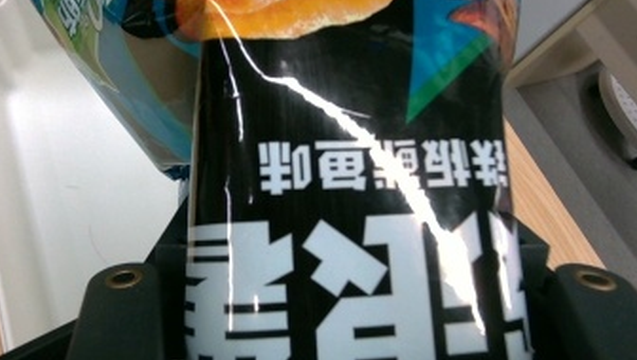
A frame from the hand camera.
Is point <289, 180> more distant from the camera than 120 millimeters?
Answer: No.
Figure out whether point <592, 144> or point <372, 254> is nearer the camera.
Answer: point <372, 254>
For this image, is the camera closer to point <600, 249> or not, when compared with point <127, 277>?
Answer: No.
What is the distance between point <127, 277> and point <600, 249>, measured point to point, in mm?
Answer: 1602
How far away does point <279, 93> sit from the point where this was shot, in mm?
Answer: 63
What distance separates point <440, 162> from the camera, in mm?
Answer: 65
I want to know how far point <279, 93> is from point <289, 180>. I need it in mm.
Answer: 13
